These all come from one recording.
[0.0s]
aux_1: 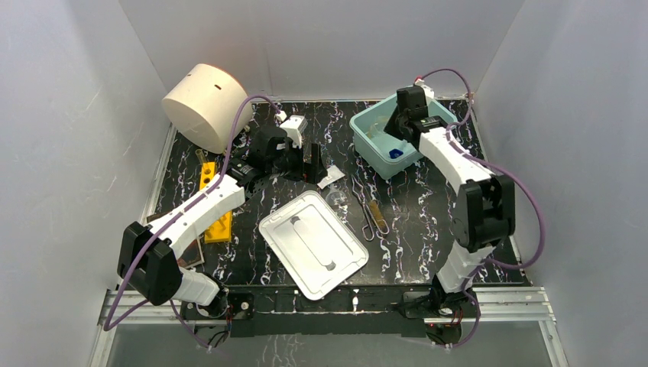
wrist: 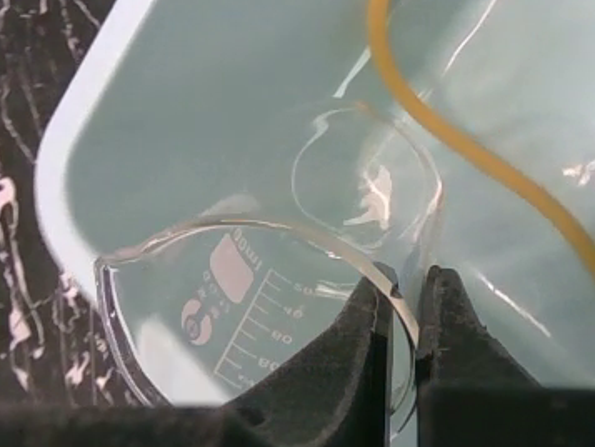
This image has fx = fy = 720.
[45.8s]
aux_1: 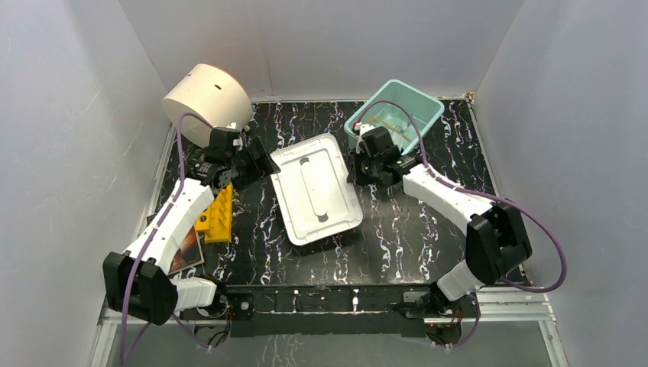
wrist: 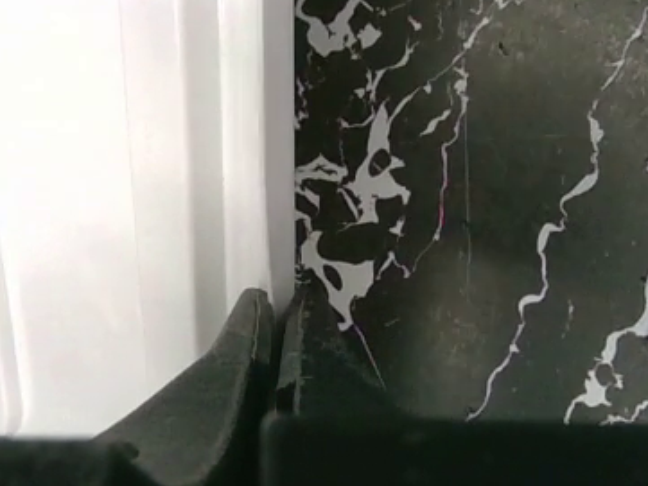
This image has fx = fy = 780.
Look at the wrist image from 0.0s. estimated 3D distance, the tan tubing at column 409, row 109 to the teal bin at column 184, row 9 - 12.1 cm
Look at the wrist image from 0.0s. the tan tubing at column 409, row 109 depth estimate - 29.9 cm
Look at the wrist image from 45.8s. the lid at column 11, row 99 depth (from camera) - 17.6 cm
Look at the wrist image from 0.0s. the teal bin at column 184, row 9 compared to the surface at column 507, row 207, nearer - The teal bin at column 184, row 9
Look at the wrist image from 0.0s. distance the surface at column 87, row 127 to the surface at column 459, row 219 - 15.4 cm
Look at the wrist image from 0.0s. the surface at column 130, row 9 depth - 19.9 cm
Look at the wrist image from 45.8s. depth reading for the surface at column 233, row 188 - 14.9 cm
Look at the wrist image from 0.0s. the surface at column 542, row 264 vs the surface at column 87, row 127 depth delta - 7.1 cm
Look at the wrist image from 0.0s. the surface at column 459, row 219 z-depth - 30.0 cm
